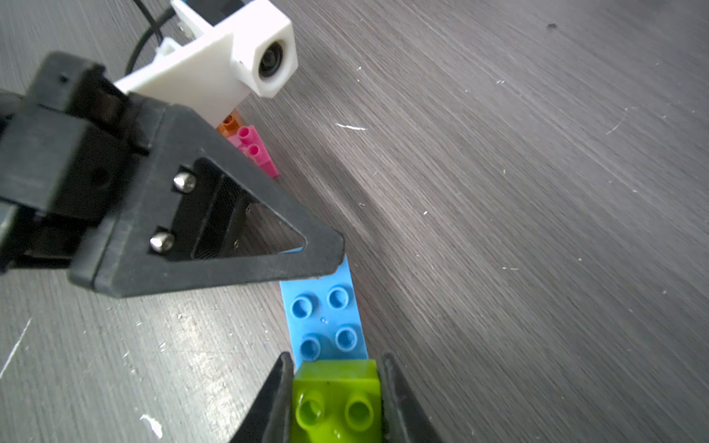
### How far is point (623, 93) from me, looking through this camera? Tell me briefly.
Along the camera's viewing axis, point (623, 93) is 184 mm out.

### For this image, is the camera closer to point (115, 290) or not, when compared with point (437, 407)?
Yes

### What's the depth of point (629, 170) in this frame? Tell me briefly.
The depth of point (629, 170) is 164 mm.

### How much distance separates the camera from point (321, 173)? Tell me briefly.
Seen from the camera, point (321, 173) lies at a depth of 178 mm.

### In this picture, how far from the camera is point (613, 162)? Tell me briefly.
From where the picture was taken, point (613, 162) is about 167 mm away.

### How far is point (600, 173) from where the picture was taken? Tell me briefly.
The distance between the lens and point (600, 173) is 165 mm.

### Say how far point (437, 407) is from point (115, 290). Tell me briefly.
The distance of point (437, 407) from point (115, 290) is about 148 mm.

